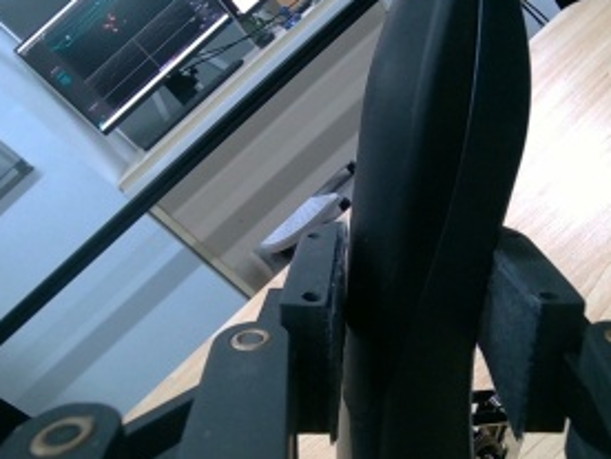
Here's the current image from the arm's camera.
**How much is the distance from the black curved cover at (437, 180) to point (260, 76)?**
1.242 metres

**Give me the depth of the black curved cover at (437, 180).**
0.078 metres

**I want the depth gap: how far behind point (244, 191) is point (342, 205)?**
0.499 metres

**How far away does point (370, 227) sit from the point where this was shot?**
0.088 metres

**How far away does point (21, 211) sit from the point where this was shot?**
1.349 metres

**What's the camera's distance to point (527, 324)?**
0.073 metres

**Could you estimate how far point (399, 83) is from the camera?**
0.081 metres

